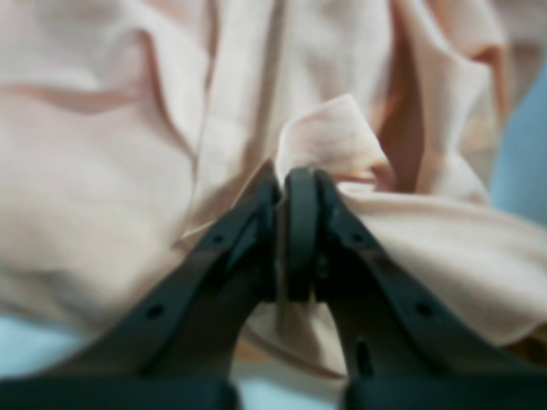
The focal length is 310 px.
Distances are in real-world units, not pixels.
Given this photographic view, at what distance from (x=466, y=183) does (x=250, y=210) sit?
3.70 inches

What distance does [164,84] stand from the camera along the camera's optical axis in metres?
0.14

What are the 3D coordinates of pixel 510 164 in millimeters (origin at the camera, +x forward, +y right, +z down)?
(144, 116, -20)

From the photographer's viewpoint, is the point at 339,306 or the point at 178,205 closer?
the point at 339,306

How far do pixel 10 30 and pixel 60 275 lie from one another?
0.373 ft

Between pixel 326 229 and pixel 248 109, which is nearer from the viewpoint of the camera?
pixel 326 229

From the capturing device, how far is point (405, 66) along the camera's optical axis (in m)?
0.13

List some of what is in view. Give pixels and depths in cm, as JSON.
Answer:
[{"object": "shirt", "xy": [64, 171], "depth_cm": 14.1}]

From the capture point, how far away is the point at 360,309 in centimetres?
7.5

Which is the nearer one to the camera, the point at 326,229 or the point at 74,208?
the point at 326,229

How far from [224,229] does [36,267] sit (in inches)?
3.74

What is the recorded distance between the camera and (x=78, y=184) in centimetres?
14.0

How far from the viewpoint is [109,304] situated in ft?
0.42

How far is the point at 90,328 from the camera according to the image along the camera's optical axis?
0.13 meters

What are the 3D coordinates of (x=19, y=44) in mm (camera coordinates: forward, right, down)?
(146, -114, -73)

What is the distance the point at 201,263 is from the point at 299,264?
0.03 metres

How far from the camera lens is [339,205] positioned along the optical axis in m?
0.10

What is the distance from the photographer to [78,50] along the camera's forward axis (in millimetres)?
142
